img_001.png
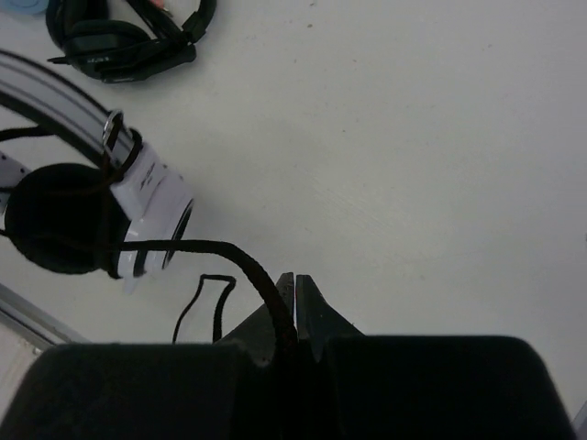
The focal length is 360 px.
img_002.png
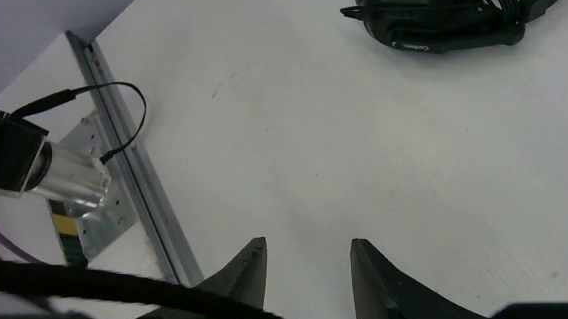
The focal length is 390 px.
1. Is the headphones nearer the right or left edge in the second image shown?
right
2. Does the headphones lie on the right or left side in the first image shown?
left
